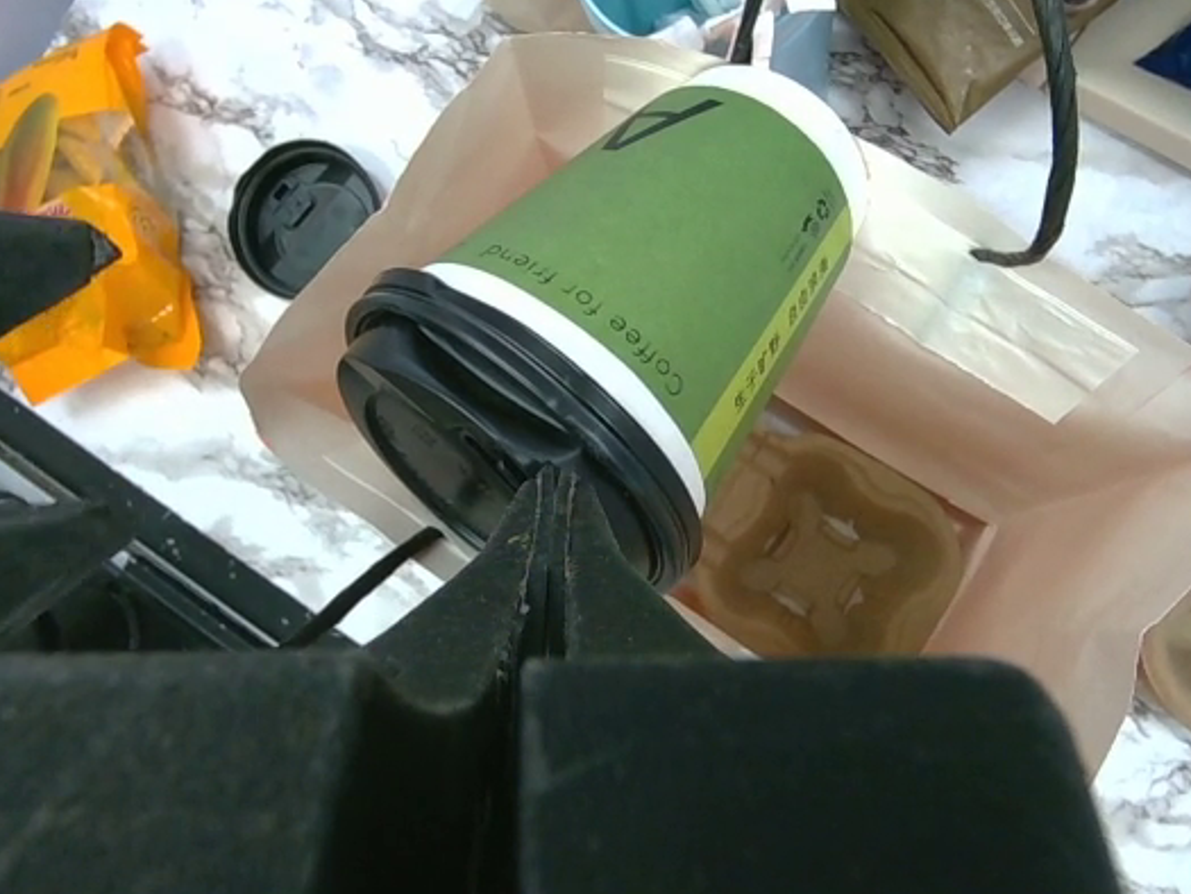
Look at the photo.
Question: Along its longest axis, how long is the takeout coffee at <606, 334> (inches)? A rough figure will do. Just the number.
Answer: 5

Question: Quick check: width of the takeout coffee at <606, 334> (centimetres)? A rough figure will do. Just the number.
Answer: 7

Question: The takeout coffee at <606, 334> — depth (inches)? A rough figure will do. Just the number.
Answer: 6

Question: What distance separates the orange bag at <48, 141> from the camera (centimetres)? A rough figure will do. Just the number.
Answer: 49

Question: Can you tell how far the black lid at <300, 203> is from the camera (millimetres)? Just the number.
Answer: 524

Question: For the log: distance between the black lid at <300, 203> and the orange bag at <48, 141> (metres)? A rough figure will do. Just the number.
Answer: 0.14

